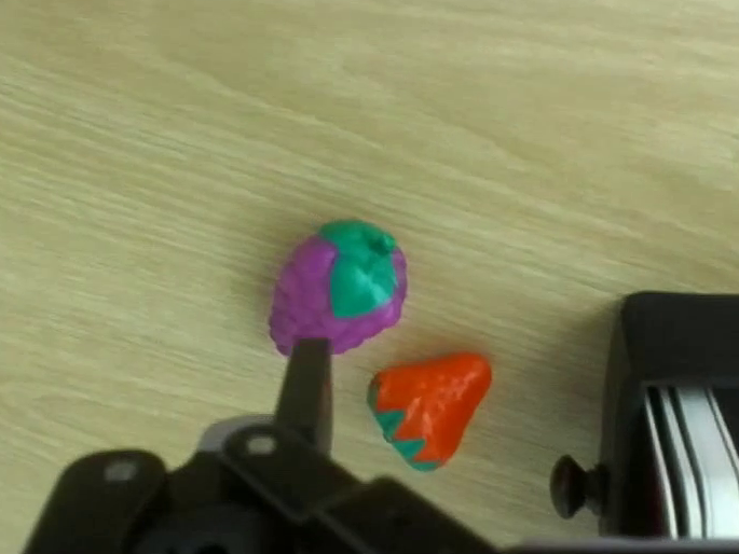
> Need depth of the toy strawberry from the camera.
30.9cm
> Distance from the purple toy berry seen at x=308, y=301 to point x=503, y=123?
9.9cm
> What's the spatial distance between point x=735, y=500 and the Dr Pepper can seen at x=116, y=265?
not visible
